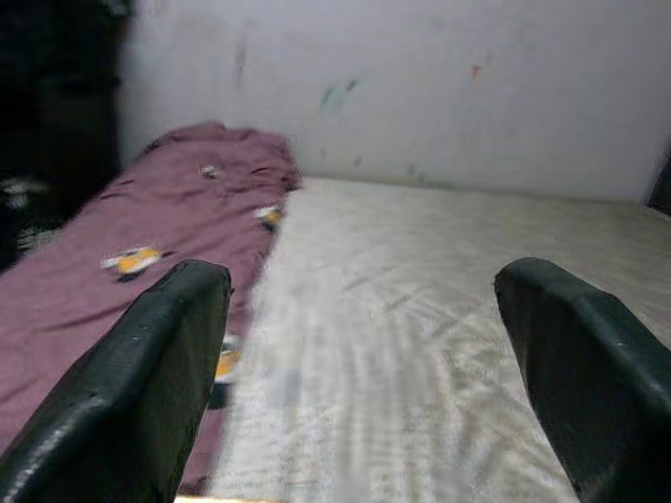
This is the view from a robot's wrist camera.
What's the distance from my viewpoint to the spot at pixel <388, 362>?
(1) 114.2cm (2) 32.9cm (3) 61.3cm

3

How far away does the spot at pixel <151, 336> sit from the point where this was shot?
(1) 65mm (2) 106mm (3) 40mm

1

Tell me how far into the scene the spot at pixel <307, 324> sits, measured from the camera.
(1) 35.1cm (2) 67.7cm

2

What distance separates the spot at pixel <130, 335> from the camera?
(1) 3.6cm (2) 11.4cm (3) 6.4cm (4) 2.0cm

3

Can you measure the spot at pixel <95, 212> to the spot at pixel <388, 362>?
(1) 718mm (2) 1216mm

1

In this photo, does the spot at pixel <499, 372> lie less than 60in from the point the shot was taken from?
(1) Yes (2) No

1

